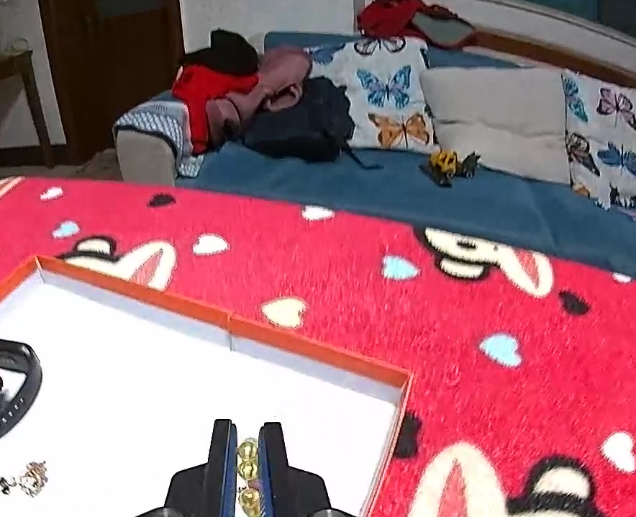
In camera coordinates, point (534, 191) has a depth of 54 inches.
Relative to the camera, point (70, 42) sits at a depth of 79 inches.
The distance between the lens and point (424, 387) is 10 inches.
Between point (160, 513) and point (298, 235), the one that comes first in depth is point (160, 513).
Measured in 3D, the distance from point (534, 191) to point (160, 513) is 61 inches.
Along the camera's viewing axis, point (556, 287) is 14 inches out.
From point (424, 387) to point (530, 214) it is 45 inches.
